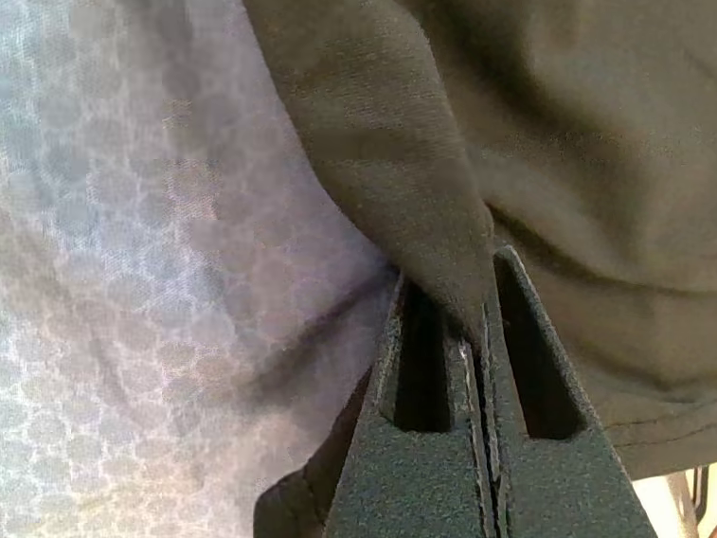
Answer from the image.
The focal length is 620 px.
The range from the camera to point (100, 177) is 10.7 centimetres.
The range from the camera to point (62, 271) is 11.0 centimetres.
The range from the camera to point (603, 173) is 14.2 centimetres.
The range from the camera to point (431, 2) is 12.1 centimetres.
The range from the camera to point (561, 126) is 13.5 centimetres.
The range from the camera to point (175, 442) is 13.1 centimetres.
